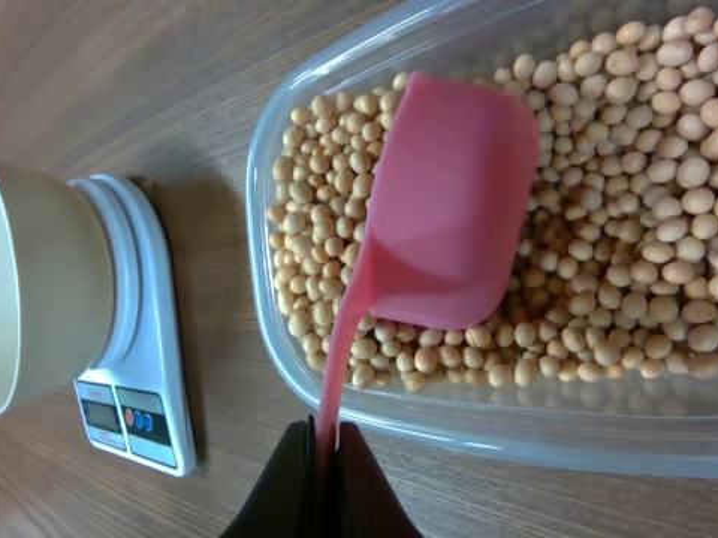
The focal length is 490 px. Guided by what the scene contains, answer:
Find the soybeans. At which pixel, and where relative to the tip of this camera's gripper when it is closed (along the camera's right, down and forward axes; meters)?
(658, 166), offset (0.083, -0.061, 0.034)

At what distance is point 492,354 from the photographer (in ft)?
0.46

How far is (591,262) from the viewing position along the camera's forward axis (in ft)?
0.45

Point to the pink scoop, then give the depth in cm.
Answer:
(449, 211), 11.1 cm

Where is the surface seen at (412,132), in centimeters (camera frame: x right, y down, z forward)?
(1.2, -3.2, 11.4)

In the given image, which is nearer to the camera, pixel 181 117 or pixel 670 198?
pixel 670 198

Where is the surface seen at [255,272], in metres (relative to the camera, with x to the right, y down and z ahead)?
(-0.037, 0.001, 0.170)

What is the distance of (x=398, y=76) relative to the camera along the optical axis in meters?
0.15

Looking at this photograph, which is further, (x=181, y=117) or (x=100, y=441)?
(x=100, y=441)

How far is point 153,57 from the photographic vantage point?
33.3 centimetres

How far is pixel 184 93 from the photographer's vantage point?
1.022 feet

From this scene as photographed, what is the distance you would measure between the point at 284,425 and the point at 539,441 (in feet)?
0.59

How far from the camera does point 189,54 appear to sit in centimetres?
30.7

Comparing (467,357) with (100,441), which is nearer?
(467,357)

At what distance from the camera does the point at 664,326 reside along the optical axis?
0.424 ft

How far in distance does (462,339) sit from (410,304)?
0.04 metres

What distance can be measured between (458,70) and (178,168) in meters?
0.23

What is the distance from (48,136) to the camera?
0.45 m
